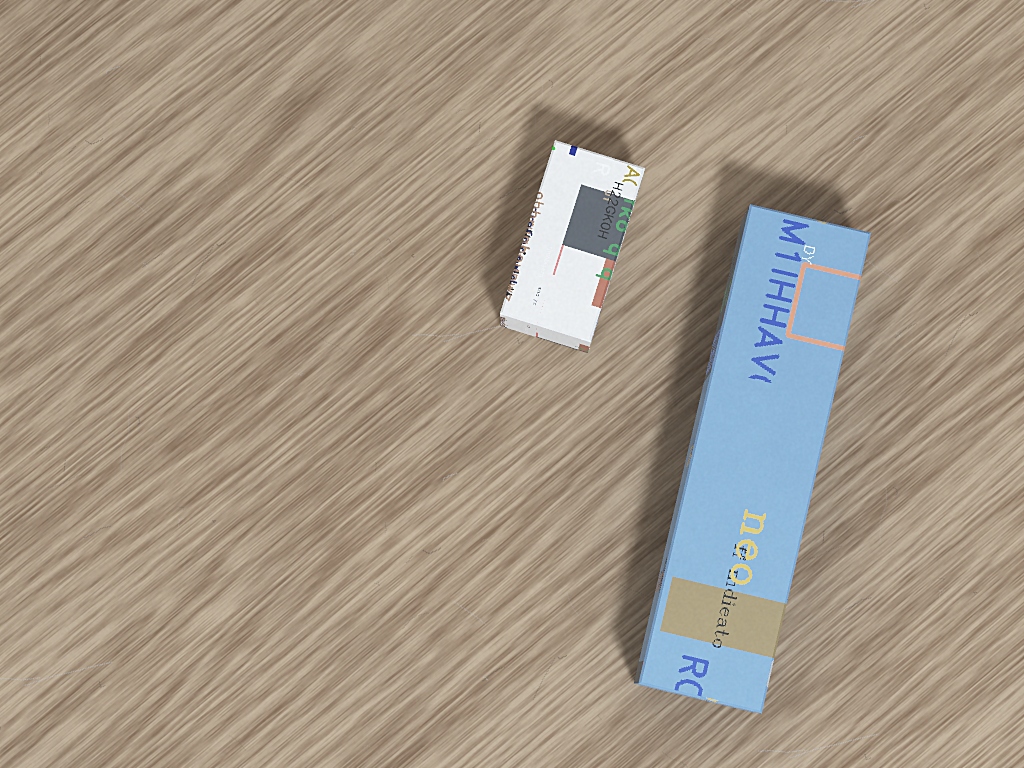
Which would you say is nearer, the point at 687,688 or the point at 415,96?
the point at 687,688

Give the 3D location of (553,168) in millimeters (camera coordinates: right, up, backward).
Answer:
(15, 77, -970)

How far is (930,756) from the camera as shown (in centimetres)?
98.1

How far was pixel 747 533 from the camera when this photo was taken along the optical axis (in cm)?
95.1

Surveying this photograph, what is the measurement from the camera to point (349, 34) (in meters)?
1.010

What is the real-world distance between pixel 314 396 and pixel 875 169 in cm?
22.3

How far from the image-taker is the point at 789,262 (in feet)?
3.155

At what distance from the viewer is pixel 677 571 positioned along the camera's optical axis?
95.0 cm

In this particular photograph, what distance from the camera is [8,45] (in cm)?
100.9

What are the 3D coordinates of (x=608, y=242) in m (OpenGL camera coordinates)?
(0.034, 0.050, -0.967)

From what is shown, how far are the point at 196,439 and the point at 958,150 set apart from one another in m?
0.301

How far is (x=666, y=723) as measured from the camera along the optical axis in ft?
3.222

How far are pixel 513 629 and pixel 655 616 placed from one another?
0.206ft

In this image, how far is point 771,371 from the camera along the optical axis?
3.141 ft

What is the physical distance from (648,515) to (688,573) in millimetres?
46

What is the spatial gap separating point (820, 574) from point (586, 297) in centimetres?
13.4

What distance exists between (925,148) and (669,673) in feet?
0.723

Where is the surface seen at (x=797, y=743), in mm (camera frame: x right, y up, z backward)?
(103, -130, -981)

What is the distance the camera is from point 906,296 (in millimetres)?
999
